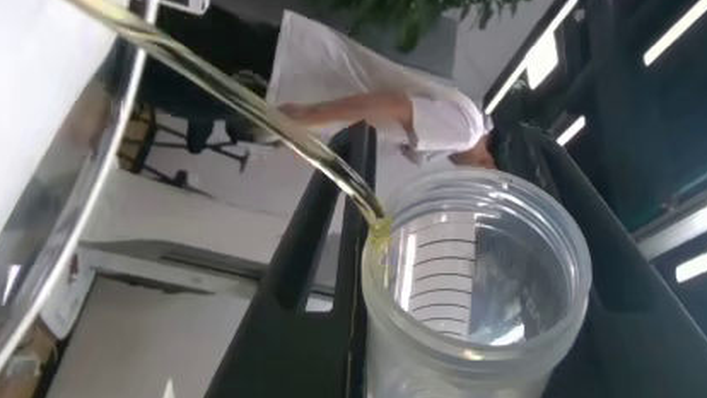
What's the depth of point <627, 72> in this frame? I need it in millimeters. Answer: around 4160mm
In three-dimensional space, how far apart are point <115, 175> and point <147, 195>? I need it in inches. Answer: around 5.4in
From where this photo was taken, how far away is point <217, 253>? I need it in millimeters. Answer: around 1868mm
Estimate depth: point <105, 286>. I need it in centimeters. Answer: around 307.7cm
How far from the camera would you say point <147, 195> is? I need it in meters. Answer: around 1.924m
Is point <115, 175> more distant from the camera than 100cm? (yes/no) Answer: yes
